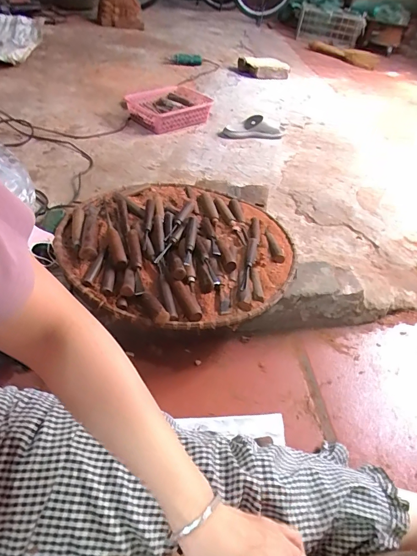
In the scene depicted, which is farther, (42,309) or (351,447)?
(351,447)

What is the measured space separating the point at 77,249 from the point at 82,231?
4.4 cm

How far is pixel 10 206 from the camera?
295 millimetres

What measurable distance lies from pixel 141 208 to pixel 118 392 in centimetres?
60.7

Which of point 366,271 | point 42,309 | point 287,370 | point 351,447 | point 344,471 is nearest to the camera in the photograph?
point 42,309

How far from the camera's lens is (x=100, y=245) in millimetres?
764

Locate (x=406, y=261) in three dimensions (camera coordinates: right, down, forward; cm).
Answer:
(56.3, -4.8, 105.1)

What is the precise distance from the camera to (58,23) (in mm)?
2113

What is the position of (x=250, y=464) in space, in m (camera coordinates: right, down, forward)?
(0.050, 0.226, 0.449)

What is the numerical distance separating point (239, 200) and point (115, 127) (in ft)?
2.262

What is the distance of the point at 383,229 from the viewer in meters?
1.126

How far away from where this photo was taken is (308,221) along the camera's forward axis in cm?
110.9

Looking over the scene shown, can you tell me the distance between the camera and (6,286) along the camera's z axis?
0.276m

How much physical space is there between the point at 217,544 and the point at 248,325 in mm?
511

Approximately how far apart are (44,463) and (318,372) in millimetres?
532

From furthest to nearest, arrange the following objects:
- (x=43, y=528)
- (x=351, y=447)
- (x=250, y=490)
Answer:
(x=351, y=447), (x=250, y=490), (x=43, y=528)

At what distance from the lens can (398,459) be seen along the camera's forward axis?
0.637m

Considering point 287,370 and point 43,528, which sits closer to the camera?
point 43,528

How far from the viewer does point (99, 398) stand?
0.331m

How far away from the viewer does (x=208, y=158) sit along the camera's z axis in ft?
4.196

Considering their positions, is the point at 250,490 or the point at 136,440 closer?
the point at 136,440

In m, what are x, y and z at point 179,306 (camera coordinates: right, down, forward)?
(-0.053, 0.053, 0.676)

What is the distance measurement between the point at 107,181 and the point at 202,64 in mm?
1286
